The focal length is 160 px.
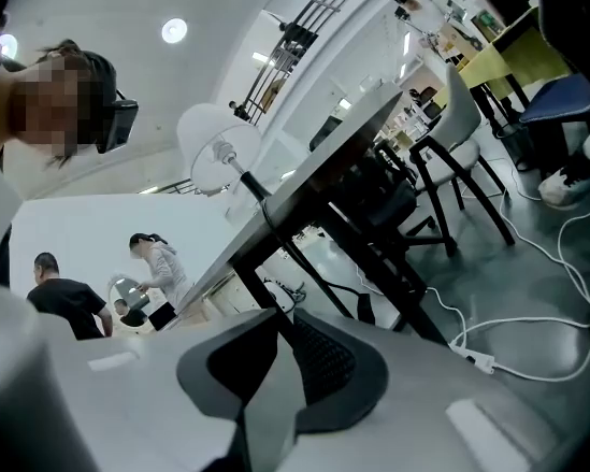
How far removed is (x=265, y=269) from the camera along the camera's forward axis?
2.017 metres

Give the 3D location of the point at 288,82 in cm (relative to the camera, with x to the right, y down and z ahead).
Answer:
(-10.0, -284.6, 234.2)

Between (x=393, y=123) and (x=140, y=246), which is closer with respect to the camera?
(x=140, y=246)

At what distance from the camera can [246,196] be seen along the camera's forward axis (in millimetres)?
4402

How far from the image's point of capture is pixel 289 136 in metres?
3.004

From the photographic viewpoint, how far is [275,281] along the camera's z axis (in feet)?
6.257

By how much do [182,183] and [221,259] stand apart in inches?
192.33

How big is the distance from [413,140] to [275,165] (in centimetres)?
337.3

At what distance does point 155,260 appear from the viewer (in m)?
1.005

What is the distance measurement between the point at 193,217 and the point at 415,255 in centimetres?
268.4

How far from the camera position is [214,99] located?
3.551m

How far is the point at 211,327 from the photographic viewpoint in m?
0.075

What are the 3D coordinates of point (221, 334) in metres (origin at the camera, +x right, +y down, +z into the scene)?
(-0.036, 0.050, 0.070)

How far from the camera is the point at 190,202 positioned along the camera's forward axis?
229.5 cm

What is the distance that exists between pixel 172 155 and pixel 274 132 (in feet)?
12.327

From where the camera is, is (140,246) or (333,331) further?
(140,246)
